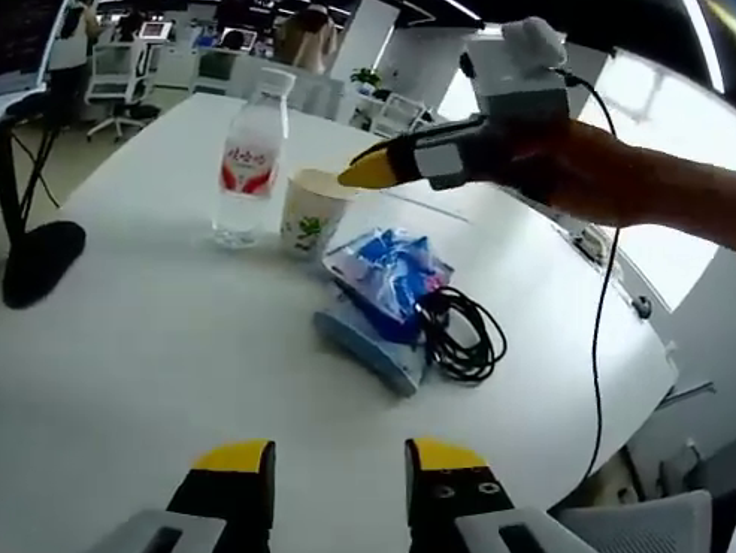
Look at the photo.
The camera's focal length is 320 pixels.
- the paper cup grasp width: 0.055 m
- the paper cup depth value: 0.274 m
